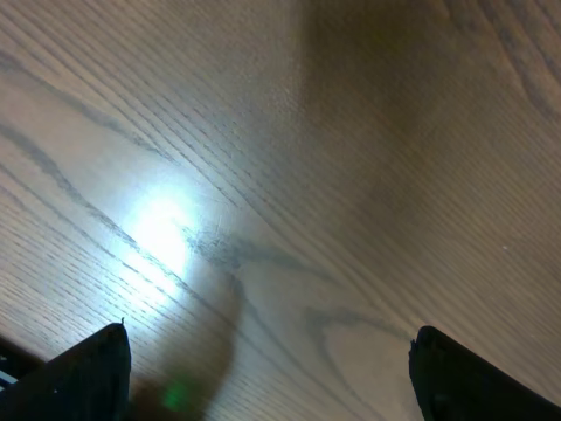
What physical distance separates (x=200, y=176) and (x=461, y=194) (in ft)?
0.607

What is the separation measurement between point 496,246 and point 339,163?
0.136 m

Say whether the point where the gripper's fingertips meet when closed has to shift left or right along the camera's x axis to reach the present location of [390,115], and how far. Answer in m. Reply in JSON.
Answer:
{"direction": "right", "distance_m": 0.077}

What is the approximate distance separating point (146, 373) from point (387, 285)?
0.676 ft

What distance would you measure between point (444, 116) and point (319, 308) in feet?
0.540

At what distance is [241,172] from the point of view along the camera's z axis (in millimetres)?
261

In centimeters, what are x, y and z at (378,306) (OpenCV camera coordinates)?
(7.6, 7.5, 29.6)

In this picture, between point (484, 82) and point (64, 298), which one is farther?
point (64, 298)

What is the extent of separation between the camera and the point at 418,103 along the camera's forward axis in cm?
25.4

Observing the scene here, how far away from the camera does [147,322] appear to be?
0.958 feet

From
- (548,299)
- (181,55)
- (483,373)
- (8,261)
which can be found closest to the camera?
(483,373)

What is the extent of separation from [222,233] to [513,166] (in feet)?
0.692

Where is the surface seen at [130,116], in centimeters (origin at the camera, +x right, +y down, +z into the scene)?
(-9.9, -6.2, 24.7)

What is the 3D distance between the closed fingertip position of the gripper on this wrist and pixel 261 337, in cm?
21.6

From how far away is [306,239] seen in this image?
27.7cm

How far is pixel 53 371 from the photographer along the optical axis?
0.218ft

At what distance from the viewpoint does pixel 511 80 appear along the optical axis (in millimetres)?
252

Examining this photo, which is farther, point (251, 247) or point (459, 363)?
point (251, 247)

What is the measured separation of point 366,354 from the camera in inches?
12.15

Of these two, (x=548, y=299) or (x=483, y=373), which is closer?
(x=483, y=373)

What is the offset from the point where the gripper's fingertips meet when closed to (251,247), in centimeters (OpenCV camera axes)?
(-1.8, -0.7, 18.2)

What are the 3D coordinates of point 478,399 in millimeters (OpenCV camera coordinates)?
(35, 33, 67)

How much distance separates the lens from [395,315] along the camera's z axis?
0.980ft

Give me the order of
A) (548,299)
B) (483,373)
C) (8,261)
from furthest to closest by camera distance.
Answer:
(548,299)
(8,261)
(483,373)

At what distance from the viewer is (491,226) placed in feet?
0.922

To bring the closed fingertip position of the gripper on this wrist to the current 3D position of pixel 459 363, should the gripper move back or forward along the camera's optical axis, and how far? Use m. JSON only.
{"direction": "back", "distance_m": 0.021}

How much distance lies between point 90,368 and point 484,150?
27.1 cm
